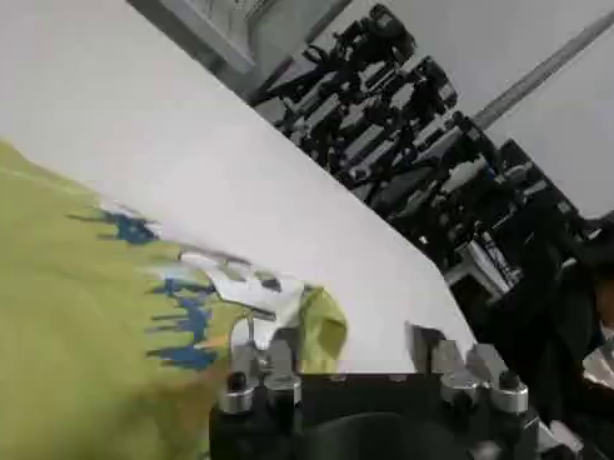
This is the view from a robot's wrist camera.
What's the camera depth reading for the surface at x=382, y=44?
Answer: 110 cm
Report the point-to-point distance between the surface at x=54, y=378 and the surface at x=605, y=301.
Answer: 115 cm
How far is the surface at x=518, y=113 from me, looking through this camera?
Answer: 188 cm
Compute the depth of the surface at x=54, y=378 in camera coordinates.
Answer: 17 cm
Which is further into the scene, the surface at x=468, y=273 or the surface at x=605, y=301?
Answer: the surface at x=468, y=273
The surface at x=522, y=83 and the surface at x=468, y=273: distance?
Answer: 89 cm
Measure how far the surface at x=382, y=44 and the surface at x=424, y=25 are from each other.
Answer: 56 cm
